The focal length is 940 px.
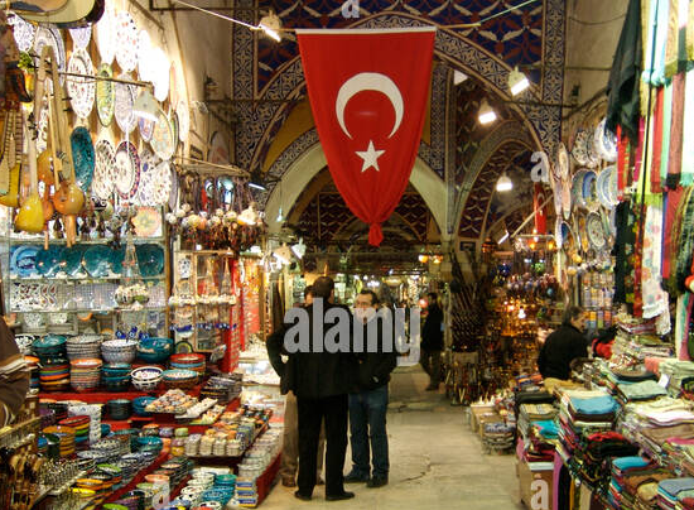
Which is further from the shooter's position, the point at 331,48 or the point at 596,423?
the point at 331,48

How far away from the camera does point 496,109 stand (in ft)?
47.1

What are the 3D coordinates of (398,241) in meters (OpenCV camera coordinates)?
(1.28, -0.28, 23.76)

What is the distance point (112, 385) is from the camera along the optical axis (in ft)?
20.9

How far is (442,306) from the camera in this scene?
16.5 metres

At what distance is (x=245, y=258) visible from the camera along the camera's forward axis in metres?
11.2

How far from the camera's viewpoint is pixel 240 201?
11.1 m

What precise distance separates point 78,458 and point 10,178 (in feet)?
6.01

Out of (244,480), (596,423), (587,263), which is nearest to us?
(596,423)

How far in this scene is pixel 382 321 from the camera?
7.40m

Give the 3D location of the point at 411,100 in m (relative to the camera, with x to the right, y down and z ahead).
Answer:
(0.49, -1.14, 7.34)

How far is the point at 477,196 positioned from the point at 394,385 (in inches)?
138

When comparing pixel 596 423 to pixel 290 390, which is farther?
pixel 290 390

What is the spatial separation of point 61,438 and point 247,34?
27.5 feet

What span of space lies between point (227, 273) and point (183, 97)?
181cm

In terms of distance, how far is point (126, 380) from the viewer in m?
6.36

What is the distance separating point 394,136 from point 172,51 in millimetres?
2623

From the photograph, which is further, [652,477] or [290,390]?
[290,390]

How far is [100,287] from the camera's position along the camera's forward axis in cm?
686

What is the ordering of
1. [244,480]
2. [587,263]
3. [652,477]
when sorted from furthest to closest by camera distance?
[587,263]
[244,480]
[652,477]

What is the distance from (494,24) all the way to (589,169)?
13.0ft

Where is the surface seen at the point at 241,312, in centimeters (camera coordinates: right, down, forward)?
(-119, 66, 1066)

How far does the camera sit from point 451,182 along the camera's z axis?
605 inches
